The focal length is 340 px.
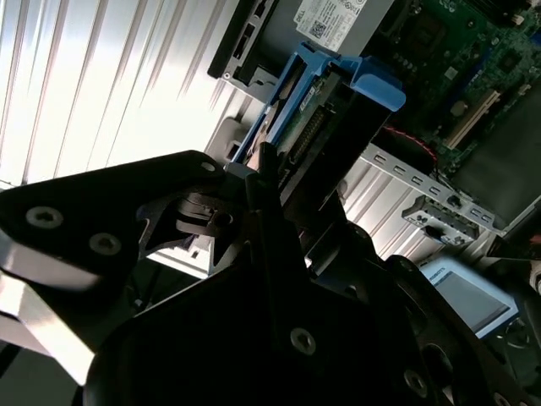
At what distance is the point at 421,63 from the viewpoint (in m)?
0.402

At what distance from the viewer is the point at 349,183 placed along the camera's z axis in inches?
19.82

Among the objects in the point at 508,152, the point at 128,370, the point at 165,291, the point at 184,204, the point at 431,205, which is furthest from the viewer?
the point at 165,291

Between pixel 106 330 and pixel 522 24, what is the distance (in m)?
0.513

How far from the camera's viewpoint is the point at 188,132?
0.461 metres

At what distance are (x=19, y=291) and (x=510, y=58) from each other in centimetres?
51.6

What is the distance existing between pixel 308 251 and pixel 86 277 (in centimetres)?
8.8

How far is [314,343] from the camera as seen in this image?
68 mm

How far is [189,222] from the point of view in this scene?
0.107 meters

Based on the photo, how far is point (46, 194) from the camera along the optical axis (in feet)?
0.240

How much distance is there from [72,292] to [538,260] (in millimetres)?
710

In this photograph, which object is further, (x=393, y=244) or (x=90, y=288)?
(x=393, y=244)

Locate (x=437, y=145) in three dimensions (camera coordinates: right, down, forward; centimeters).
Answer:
(23.0, -7.6, 45.4)

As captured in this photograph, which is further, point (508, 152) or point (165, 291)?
point (165, 291)

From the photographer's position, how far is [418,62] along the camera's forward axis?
0.401 metres

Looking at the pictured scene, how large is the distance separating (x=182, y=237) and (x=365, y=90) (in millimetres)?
77

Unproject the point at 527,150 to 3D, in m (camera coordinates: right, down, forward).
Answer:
(0.305, -0.060, 0.391)

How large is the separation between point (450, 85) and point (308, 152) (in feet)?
1.244

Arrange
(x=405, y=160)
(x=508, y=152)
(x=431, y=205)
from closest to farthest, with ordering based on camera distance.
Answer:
(x=405, y=160) → (x=431, y=205) → (x=508, y=152)

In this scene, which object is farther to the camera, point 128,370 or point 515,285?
point 515,285

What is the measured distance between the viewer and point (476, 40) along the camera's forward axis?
1.283ft

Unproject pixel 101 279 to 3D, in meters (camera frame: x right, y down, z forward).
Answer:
(-0.033, 0.015, 0.065)

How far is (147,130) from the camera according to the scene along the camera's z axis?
0.459 meters
